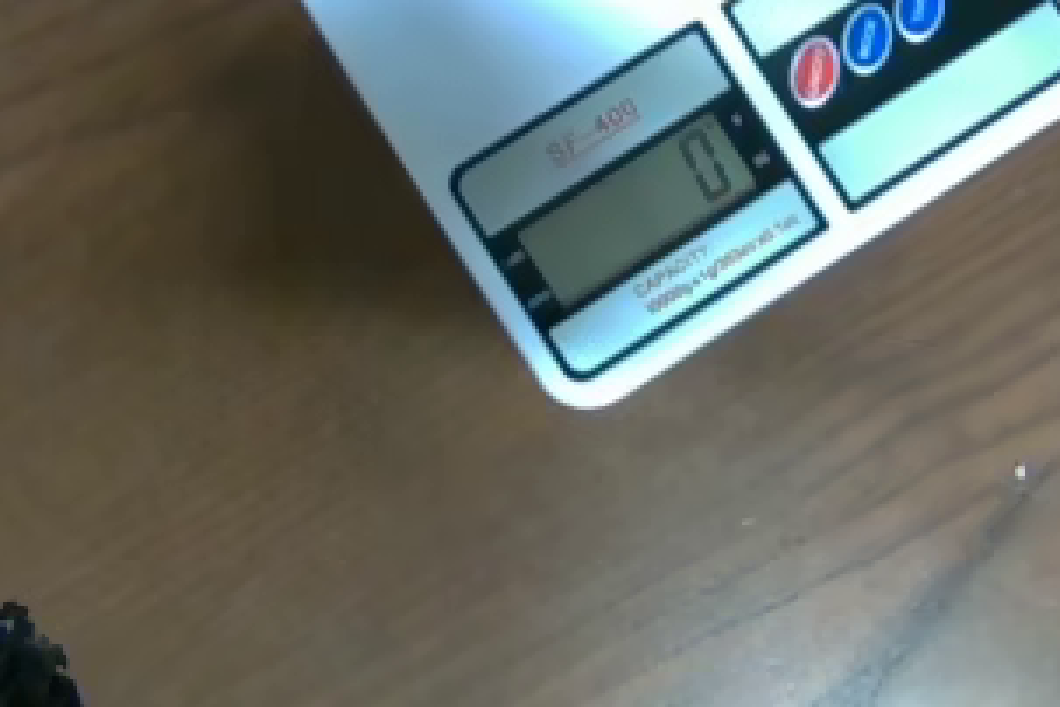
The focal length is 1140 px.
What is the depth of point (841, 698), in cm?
25.6
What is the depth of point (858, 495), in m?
0.262
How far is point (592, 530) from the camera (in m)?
0.262
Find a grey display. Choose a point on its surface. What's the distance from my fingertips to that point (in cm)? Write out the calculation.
Where the fingertips would meet: pixel (600, 697), depth ≈ 9.5 cm
Grey display: pixel (683, 176), depth ≈ 25.5 cm
Ahead = object depth - fingertip depth = 25.5 - 9.5 = 16.0 cm
Right of the fingertips ≈ 1.7 cm
Down from the fingertips ≈ -6.0 cm
Straight-line distance = √(ahead² + right² + down²) = √(16.0² + 1.7² + (-6.0)²) = 17.2 cm
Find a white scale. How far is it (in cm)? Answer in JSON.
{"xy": [697, 36], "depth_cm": 25.6}
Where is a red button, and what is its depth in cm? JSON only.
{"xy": [816, 71], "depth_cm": 25.7}
